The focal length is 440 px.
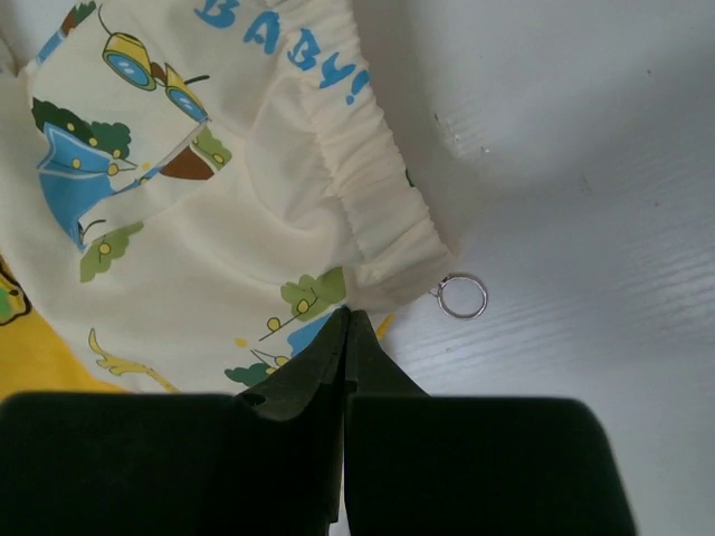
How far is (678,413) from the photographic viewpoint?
0.168 m

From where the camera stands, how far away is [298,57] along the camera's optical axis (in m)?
0.137

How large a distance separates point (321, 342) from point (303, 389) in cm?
2.9

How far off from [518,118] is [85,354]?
0.201m

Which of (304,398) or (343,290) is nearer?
(304,398)

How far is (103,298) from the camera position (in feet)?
0.608

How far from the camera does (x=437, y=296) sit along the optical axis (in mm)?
185

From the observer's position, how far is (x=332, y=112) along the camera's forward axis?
139 millimetres

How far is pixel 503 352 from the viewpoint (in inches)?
7.22

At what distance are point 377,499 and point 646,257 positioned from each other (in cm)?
15.8

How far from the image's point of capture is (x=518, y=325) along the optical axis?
0.581 ft

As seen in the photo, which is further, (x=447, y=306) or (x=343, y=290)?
(x=447, y=306)

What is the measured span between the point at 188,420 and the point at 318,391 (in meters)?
0.049

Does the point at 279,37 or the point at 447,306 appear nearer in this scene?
the point at 279,37

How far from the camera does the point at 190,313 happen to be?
17.6 centimetres

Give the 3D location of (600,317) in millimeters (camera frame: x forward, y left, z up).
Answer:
(165, -88, -20)

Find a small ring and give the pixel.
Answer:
(461, 297)

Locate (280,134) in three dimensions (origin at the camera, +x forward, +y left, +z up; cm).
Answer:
(14.6, 2.9, 4.4)
